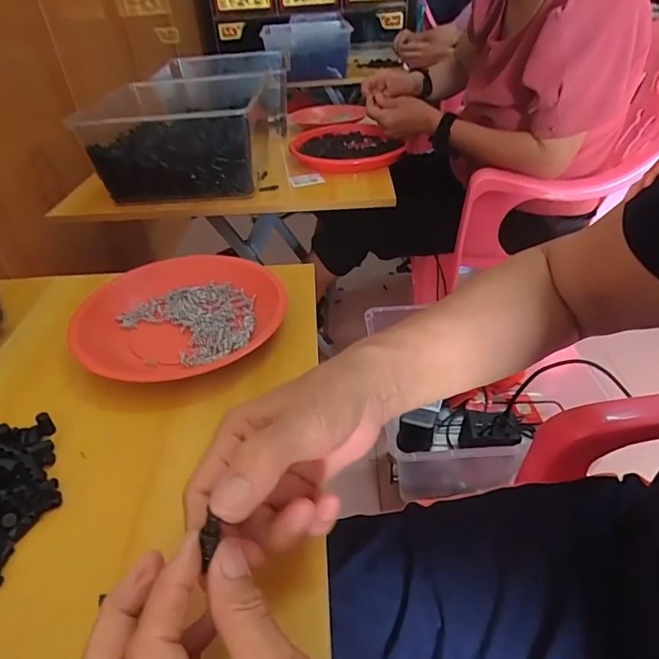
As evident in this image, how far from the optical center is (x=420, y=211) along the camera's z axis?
978 mm

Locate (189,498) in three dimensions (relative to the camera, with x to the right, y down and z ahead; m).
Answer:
(-0.070, 0.085, 0.231)

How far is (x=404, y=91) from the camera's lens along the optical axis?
92.7cm

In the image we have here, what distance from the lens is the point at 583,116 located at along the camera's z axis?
28.16 inches

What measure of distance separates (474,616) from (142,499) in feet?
0.888

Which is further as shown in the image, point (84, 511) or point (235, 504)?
point (84, 511)

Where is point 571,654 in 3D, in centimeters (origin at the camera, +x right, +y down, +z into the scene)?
(17.5, 23.4, 33.3)

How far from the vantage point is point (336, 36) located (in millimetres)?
1685

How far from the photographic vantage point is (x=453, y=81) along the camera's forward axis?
3.303ft

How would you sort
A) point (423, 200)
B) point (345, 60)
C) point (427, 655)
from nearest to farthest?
point (427, 655)
point (423, 200)
point (345, 60)

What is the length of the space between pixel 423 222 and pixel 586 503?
72.2cm

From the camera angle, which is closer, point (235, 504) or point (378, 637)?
point (235, 504)

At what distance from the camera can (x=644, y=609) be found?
33.0 centimetres

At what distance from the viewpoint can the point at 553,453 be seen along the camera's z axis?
0.414 meters

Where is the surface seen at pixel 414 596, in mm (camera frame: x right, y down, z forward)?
(69, 217, 374)

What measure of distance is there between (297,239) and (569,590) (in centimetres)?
107.0

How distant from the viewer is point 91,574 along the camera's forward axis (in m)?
0.294

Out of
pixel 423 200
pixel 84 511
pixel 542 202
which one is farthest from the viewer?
pixel 423 200

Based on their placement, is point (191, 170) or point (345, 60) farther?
point (345, 60)

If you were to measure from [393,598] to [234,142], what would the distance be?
687mm

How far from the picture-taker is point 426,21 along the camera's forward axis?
7.257ft

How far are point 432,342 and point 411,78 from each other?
33.48 inches

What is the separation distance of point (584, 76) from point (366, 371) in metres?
0.662
